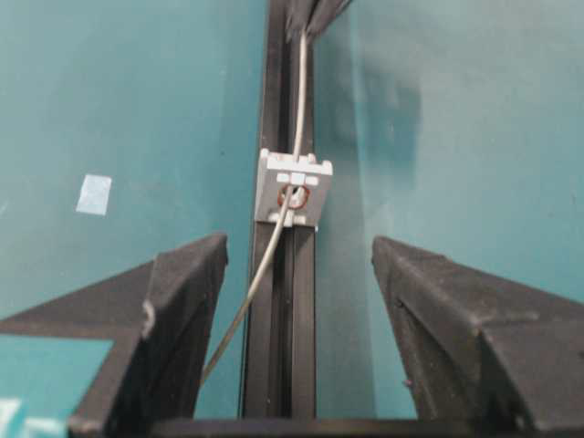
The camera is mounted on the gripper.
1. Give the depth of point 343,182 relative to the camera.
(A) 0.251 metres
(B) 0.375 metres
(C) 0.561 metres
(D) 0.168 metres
(A) 0.251 metres
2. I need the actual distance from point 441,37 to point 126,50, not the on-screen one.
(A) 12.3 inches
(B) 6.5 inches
(B) 6.5 inches
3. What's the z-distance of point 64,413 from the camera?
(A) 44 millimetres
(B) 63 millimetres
(B) 63 millimetres
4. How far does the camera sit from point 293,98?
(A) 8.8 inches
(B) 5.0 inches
(A) 8.8 inches
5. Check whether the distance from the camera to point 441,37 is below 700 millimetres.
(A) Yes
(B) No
(A) Yes
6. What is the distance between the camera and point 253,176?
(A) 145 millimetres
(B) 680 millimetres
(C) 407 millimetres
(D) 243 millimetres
(D) 243 millimetres
